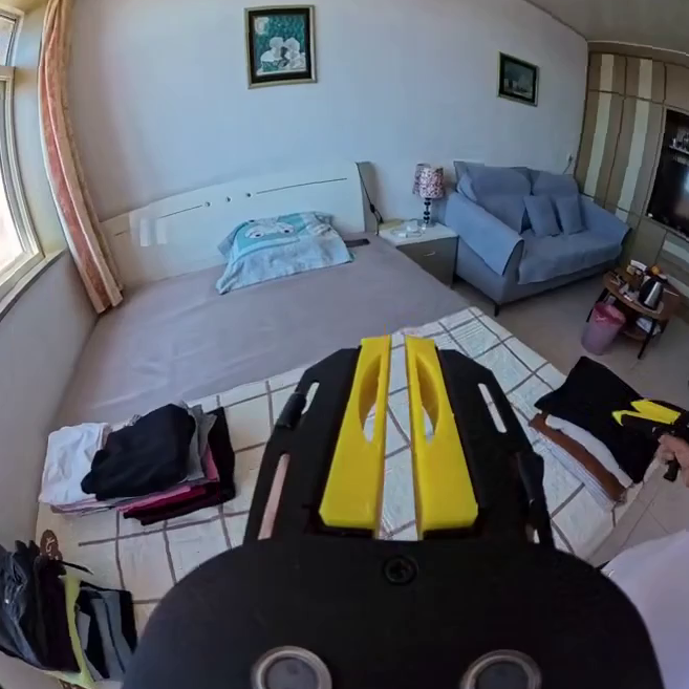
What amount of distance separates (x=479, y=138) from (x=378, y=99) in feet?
3.463

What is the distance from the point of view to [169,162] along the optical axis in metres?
1.571

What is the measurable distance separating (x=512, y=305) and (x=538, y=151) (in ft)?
6.301

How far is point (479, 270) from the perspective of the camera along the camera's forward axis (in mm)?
2043

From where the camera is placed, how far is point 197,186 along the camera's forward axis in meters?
1.729

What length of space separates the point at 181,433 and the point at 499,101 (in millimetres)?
3266

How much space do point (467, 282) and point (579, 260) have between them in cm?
109.1

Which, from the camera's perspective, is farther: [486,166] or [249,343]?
[486,166]

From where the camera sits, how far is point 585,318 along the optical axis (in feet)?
6.336

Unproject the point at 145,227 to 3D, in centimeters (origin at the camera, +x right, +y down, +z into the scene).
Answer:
(-140.5, -79.0, 171.4)

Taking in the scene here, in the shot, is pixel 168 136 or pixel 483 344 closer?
pixel 483 344

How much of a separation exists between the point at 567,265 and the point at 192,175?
297.2 cm

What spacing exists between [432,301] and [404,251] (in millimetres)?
898

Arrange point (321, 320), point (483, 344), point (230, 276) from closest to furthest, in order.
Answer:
point (483, 344) → point (321, 320) → point (230, 276)

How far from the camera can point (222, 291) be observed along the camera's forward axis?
1602 millimetres

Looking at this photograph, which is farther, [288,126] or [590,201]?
[590,201]

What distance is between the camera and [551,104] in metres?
1.978

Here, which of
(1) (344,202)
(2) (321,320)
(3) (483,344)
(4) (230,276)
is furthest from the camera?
(1) (344,202)

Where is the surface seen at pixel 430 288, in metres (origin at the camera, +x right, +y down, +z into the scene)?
(0.419, -0.275, 1.391)

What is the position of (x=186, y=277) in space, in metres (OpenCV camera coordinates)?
(-1.094, -0.448, 1.856)

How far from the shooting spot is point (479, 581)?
0.041 meters

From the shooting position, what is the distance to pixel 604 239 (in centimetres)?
220.0

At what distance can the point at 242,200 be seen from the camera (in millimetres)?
1856
